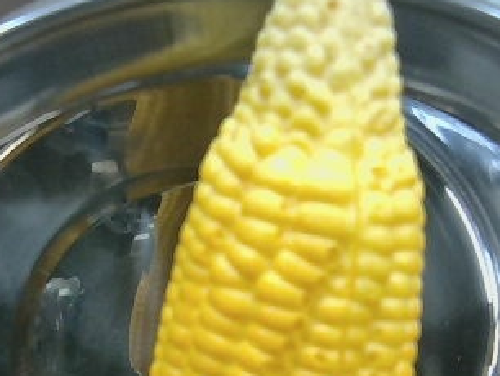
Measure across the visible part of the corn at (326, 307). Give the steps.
True size ~ 4.2 cm
Edges: (169, 281), (420, 323)
Size in the image = sqrt((420 - 169)**2 + (323 - 281)**2) = 254 px
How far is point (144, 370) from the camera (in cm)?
25.9
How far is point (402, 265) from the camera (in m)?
0.115
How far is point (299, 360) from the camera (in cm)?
11.4
